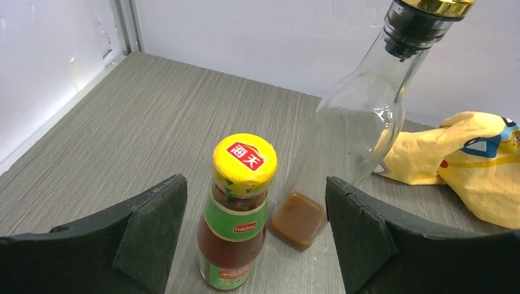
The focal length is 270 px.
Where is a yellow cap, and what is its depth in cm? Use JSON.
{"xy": [244, 154], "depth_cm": 13.2}
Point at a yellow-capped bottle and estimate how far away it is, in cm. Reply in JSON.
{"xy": [233, 217], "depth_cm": 15.1}
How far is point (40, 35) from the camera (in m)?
0.338
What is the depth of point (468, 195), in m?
0.351
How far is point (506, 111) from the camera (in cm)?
47.5
